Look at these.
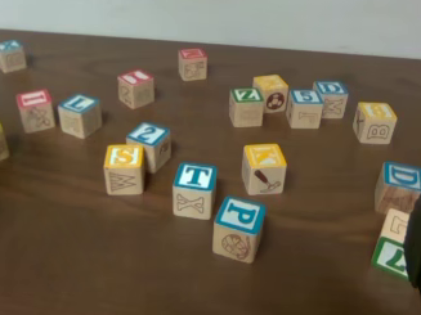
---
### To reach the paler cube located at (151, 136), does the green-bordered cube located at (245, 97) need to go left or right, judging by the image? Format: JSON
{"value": "left"}

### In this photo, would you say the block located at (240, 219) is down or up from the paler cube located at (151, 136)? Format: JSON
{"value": "down"}

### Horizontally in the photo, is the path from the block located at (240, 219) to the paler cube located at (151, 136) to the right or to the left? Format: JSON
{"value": "left"}

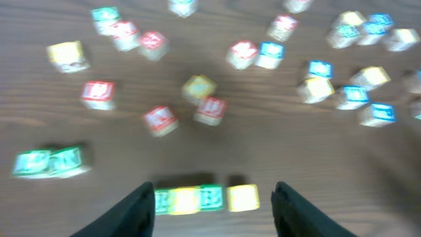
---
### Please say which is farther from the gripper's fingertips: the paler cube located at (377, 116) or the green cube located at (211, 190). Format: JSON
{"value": "paler cube"}

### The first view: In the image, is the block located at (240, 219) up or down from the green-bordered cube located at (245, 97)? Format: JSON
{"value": "down"}

